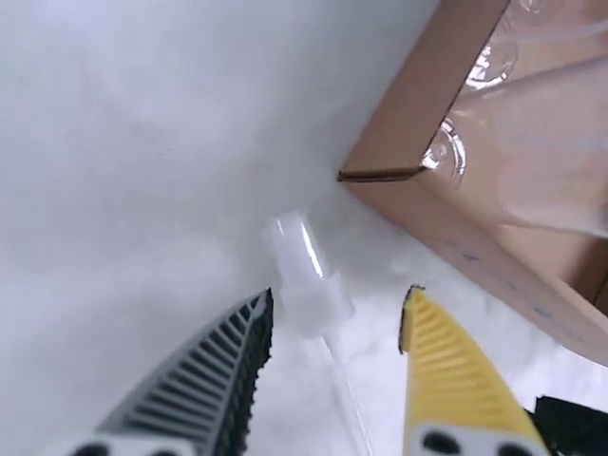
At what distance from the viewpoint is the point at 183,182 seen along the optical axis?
152mm

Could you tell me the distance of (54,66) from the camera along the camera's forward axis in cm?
13.5

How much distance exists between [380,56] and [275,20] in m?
0.046

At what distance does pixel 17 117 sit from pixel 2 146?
10 millimetres

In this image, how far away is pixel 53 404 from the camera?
142 mm

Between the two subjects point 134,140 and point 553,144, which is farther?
point 553,144

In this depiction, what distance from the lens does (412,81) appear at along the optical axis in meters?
0.159

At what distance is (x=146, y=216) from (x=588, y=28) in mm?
219

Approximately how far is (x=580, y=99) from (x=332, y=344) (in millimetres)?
167

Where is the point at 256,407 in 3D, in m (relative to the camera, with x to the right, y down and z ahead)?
(-0.019, 0.068, 0.167)

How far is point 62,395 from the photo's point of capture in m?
0.142

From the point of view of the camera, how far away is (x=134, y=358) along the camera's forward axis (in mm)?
150

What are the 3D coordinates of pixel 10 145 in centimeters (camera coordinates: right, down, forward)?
(-9.1, -2.6, 13.3)

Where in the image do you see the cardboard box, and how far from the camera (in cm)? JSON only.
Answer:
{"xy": [418, 104], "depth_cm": 14.2}

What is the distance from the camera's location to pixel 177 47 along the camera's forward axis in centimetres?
14.8

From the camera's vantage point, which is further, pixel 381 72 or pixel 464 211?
pixel 381 72

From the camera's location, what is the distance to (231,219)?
15.9cm
